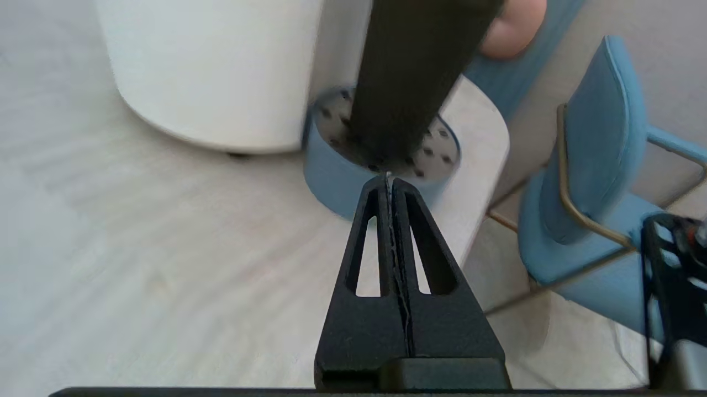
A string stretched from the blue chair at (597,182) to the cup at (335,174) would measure 617 mm.
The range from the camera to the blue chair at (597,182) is 671 mm.
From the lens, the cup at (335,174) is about 272 mm away.
